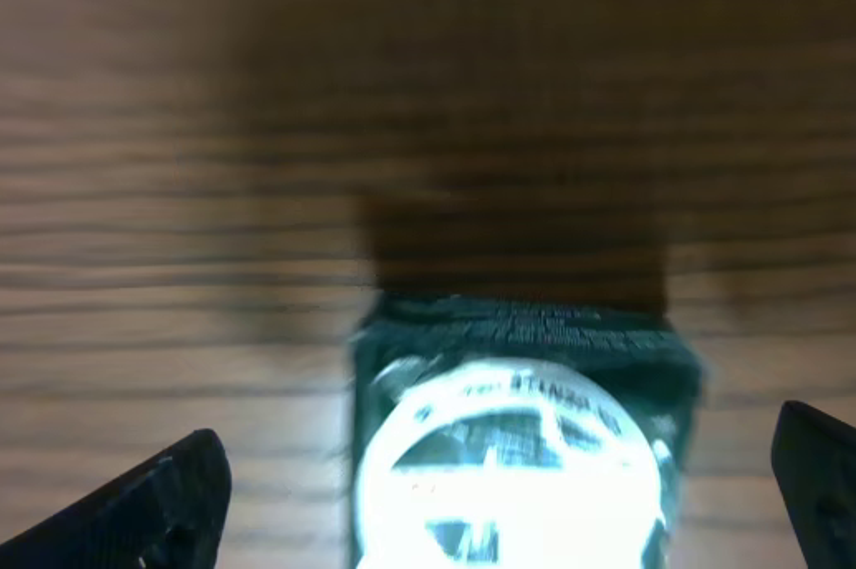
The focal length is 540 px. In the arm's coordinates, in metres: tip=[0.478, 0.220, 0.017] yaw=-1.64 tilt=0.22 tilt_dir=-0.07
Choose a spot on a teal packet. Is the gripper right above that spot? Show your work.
Teal packet: at (525, 397)
Where the gripper would land: (484, 462)
Error right in the image: about 0.007 m
Error up in the image: about 0.012 m
Image right, in the arm's axes = (cos(yaw), sin(yaw)) = (cos(-1.64), sin(-1.64)) = (-0.069, -0.998)
Image up, in the arm's axes = (-sin(yaw), cos(yaw)) = (0.998, -0.069)
Move = error right * image right + error up * image up = 0.007 * (-0.069, -0.998) + 0.012 * (0.998, -0.069) = (0.011, -0.008) m
Target = tip + move = (0.478, 0.220) + (0.011, -0.008) = (0.489, 0.212) m
Distance to move = sqrt(0.011^2 + (-0.008)^2) = 0.014 m
Lined up (within 0.02 m)? 0.014 < 0.02, so yes
